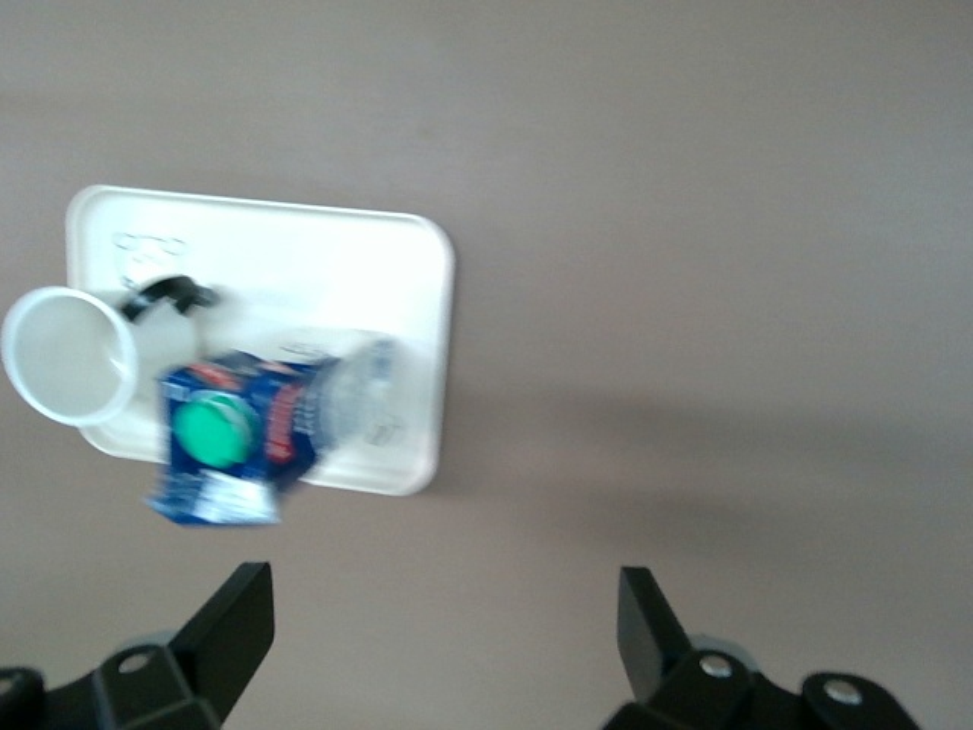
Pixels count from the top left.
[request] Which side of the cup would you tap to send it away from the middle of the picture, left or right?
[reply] Right.
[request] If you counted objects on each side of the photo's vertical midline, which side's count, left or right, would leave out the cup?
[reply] Right.
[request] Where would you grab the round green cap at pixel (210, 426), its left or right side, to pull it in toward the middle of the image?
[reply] Right.
